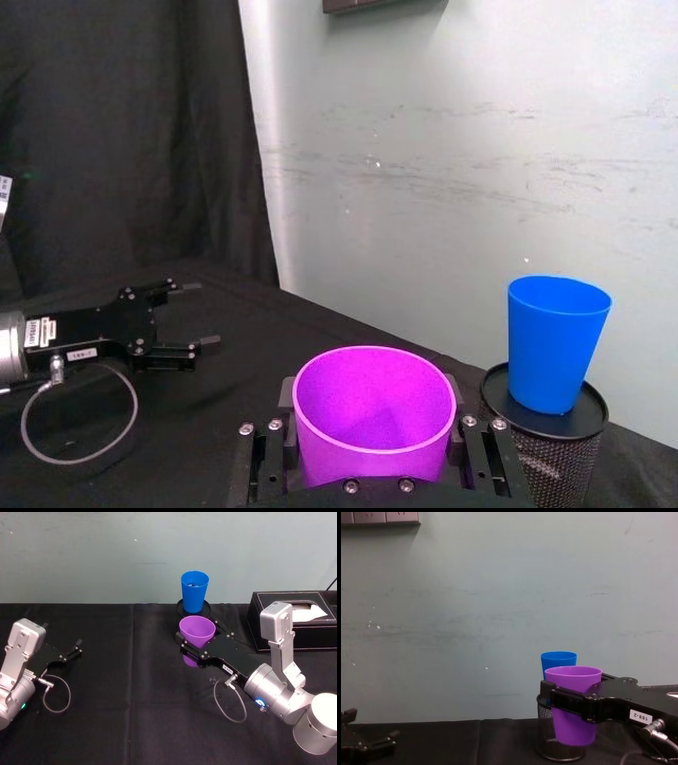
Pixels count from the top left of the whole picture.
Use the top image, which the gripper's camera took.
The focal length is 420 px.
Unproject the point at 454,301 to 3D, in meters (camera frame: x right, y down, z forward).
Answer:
(0.233, 0.096, 0.841)

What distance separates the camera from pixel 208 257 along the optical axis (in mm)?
1009

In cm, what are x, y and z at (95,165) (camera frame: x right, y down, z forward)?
(-45.6, -16.8, 77.9)

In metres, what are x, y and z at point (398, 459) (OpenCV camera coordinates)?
(0.017, 0.057, 0.115)

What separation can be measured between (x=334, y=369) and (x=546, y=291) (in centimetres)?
21.4

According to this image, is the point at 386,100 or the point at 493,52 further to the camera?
the point at 386,100

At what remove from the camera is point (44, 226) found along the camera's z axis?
754 millimetres

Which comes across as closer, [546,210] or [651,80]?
[651,80]

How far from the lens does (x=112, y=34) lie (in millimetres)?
752

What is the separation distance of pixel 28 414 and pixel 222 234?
634 mm

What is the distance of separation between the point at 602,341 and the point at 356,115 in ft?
2.028

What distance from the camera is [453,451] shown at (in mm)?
139

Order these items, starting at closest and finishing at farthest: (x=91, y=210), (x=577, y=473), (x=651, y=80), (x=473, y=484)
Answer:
(x=473, y=484)
(x=577, y=473)
(x=651, y=80)
(x=91, y=210)

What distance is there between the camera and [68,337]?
34.2 cm

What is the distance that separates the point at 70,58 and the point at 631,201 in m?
0.940

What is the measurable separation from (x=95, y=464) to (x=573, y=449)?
1.257 ft

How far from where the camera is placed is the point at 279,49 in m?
0.961

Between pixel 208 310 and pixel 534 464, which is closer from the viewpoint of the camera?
pixel 534 464

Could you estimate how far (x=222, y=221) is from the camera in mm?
1013

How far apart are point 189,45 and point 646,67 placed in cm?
79.2

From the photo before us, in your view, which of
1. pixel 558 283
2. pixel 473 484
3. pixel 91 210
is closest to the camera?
pixel 473 484

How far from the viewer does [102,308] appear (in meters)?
0.374

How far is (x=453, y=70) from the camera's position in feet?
2.339
